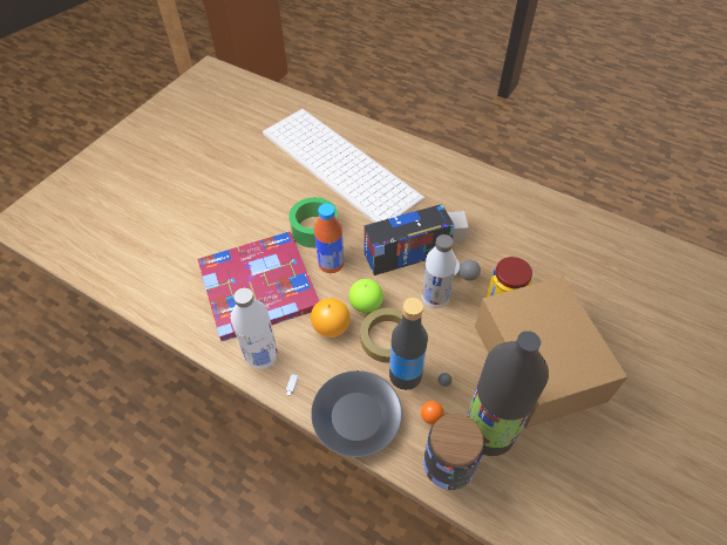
In this image, the depth of the box near (x=563, y=346) is roughly 991 mm.
From the ball near (x=469, y=270) to the keyboard near (x=344, y=167) it is 411 mm.
Looking at the keyboard near (x=344, y=167) and the ball near (x=469, y=270), what sits nearer the lens is the ball.
Of the point at (x=307, y=294) and the point at (x=339, y=199), the more remote from the camera is the point at (x=339, y=199).
Taking depth into account, the point at (x=333, y=520) and the box near (x=563, y=346) are 982 mm apart.
The distance from the camera to the point at (x=488, y=438) comes out to 928 mm.
